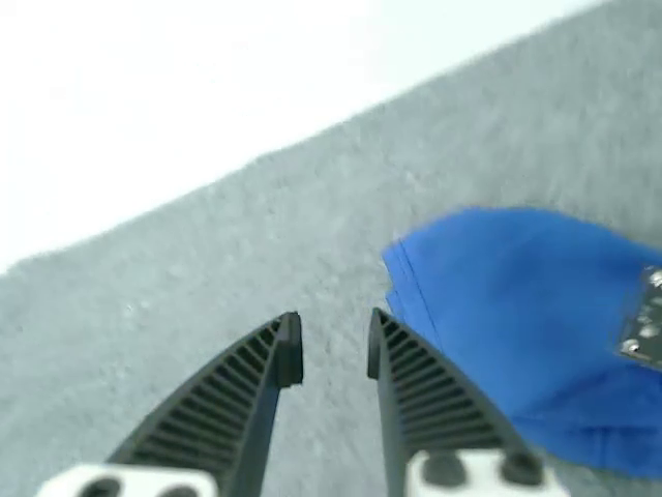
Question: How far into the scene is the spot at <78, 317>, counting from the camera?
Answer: 50.8 centimetres

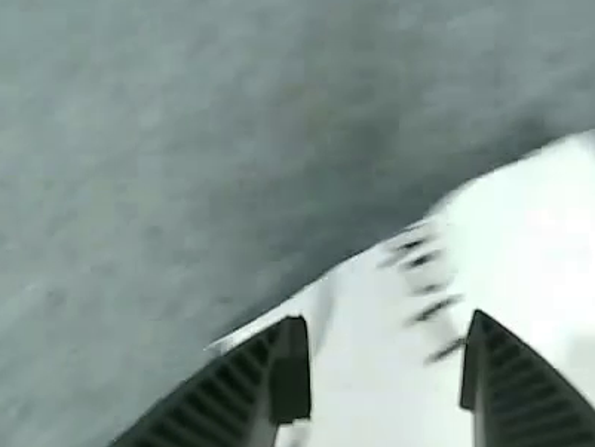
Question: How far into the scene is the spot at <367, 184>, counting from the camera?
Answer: 26.3 centimetres

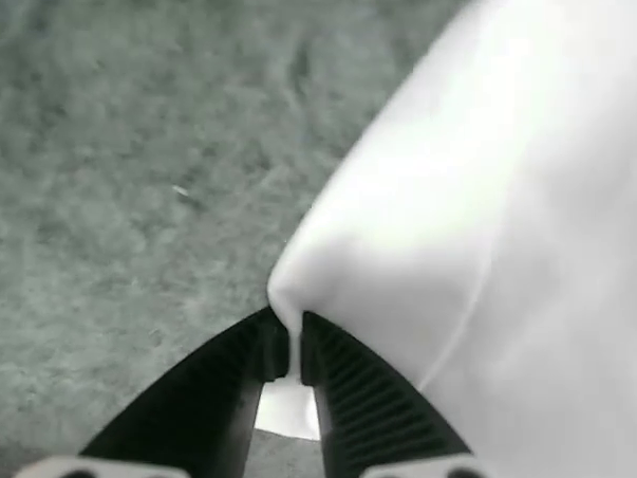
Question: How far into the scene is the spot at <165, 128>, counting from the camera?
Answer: 9.0 centimetres

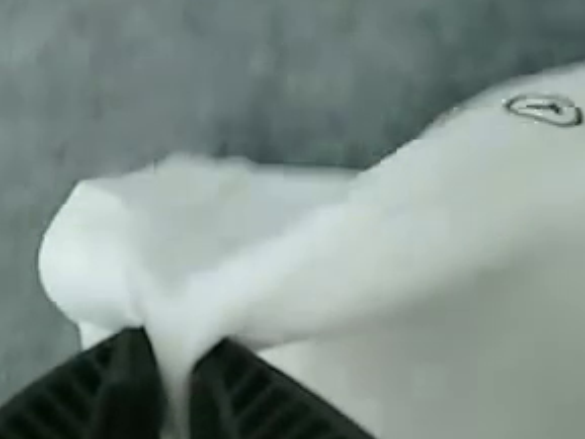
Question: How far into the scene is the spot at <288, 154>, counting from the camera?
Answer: 22.8 centimetres

